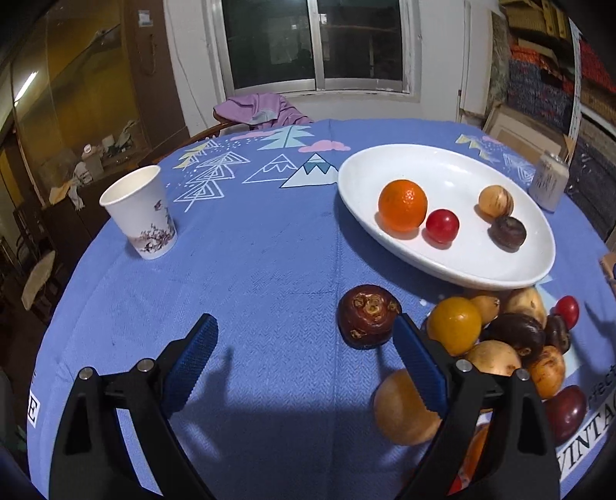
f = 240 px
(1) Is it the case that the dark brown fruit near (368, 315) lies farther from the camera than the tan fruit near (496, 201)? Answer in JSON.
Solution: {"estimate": false}
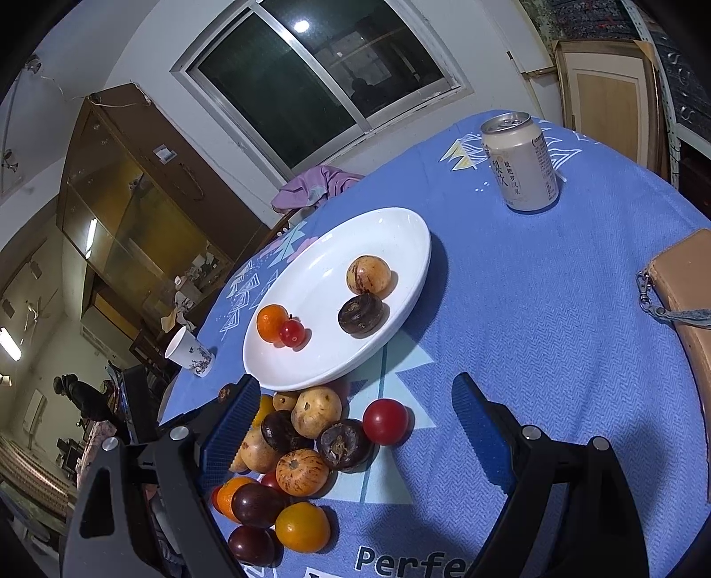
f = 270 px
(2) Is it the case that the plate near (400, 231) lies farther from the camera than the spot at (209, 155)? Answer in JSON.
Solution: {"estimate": false}
